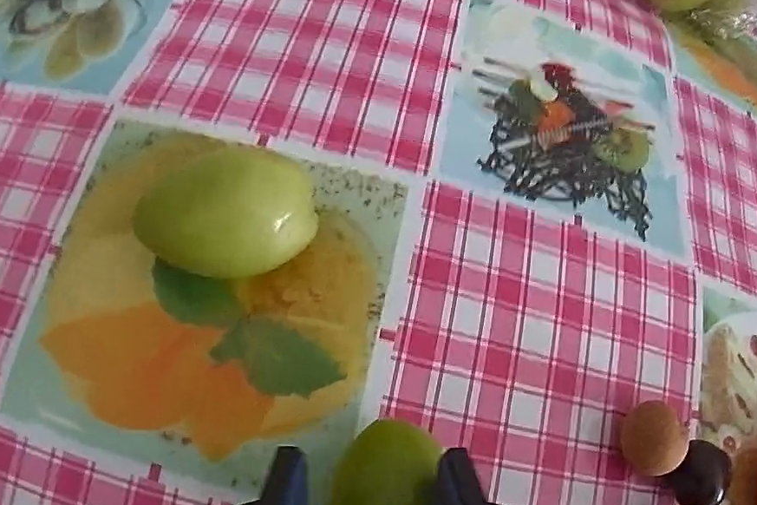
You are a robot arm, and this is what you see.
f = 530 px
Without touching the camera, which way should the pale green fruit at (225, 213) be moved sideways so that it's centred horizontally in the frame?
[1] left
[2] right

2

Does the pale green fruit at (225, 213) measure less than 6.6cm in width?
[1] Yes
[2] No

1

